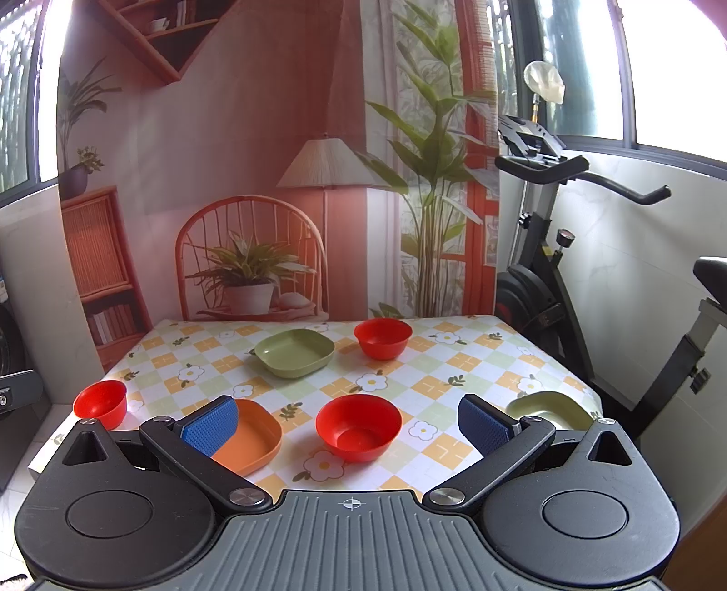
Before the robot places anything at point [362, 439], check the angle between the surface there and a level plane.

6°.

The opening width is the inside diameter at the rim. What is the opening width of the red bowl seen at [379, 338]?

4.2 in.

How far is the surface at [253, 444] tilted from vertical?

87°.

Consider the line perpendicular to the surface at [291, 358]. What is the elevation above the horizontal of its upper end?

85°.

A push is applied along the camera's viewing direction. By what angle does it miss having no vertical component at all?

22°.

